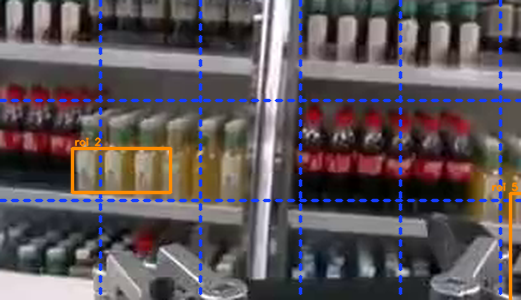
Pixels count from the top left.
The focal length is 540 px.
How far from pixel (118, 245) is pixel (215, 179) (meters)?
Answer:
0.33 metres.
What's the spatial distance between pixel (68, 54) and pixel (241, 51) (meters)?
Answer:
0.42 metres.
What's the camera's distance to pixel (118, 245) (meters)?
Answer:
1.47 metres.
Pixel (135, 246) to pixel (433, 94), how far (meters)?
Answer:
0.91 metres.
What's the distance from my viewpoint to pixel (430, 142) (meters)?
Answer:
1.27 metres.
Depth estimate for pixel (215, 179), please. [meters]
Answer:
1.35 metres.
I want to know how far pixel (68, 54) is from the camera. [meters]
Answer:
1.36 metres.
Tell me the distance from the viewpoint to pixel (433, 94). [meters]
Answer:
1.53 metres.
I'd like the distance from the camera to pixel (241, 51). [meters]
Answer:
1.36 metres.
